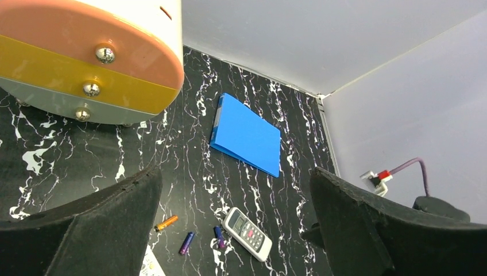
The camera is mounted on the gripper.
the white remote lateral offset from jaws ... 0.3 centimeters to the right.
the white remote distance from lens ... 54.3 centimeters.
